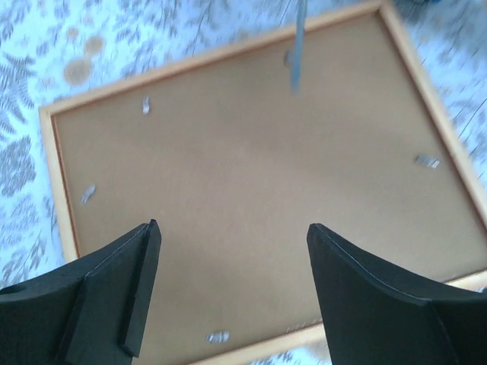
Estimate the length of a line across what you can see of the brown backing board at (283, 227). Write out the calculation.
Physical span ≈ 33.7 cm
Opposite edges: (227, 47), (319, 339)
Span in the image = √((319 - 227)² + (339 - 47)²) = 306 px
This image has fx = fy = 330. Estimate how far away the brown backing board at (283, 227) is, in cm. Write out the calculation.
Depth = focal length × physical span / span in the image = 330 × 33.7 / 306 = 36.3 cm
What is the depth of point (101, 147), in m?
0.38
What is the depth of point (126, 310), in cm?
10.6
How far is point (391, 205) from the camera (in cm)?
33.8
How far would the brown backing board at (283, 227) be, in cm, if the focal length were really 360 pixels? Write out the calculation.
Depth = focal length × physical span / span in the image = 360 × 33.7 / 306 = 39.6 cm
